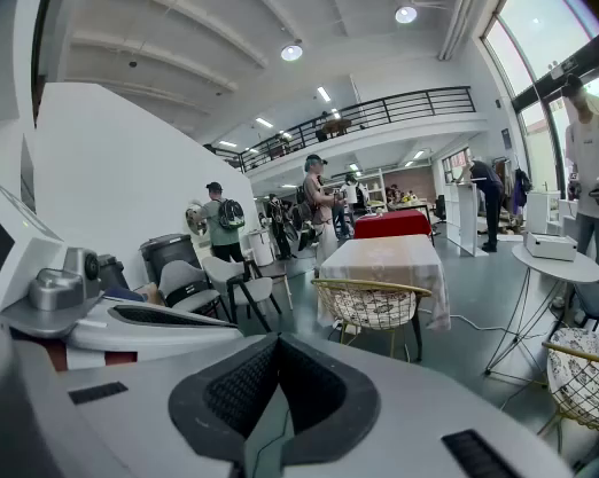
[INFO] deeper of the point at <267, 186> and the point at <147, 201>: the point at <267, 186>
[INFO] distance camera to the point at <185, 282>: 1.51 metres
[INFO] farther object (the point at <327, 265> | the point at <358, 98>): the point at <358, 98>
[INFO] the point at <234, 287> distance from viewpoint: 1.26 metres
